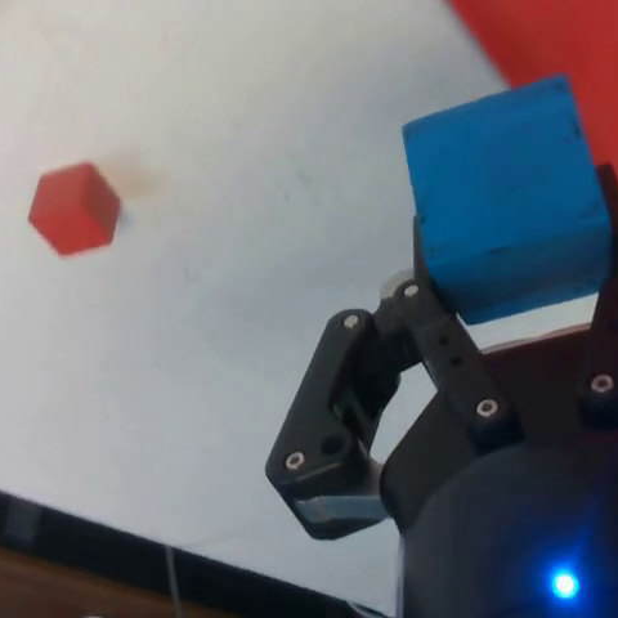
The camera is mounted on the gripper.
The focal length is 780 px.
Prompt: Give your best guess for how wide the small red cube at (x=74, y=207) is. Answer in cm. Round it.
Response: roughly 4 centimeters

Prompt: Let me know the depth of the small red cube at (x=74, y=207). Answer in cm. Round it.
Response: roughly 37 centimeters

